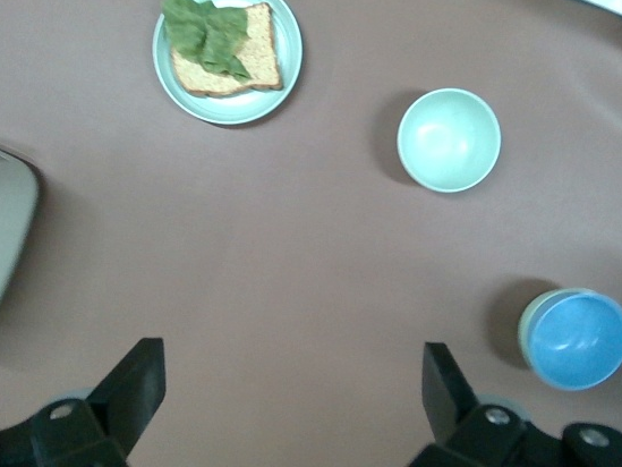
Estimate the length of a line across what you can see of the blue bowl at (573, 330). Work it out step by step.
Real size ≈ 13.7 cm
Edges: (574, 289), (574, 389)
Size in the image = 389 − 289 = 100 px
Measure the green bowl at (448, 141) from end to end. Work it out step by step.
Real size ≈ 13.7 cm
Edges: (449, 88), (449, 192)
Size in the image = 192 − 88 = 104 px
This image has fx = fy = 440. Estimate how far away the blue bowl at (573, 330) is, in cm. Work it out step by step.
Depth = focal length × real size / size in the image = 440 × 13.7 / 100 = 60.3 cm
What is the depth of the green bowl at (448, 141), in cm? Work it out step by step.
Depth = focal length × real size / size in the image = 440 × 13.7 / 104 = 58.0 cm
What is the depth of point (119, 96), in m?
0.612
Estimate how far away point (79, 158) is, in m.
0.614
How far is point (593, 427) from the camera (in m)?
0.097
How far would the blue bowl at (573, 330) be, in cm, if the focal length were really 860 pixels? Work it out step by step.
Depth = focal length × real size / size in the image = 860 × 13.7 / 100 = 117.8 cm
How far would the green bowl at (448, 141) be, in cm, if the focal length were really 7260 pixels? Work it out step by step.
Depth = focal length × real size / size in the image = 7260 × 13.7 / 104 = 956.4 cm
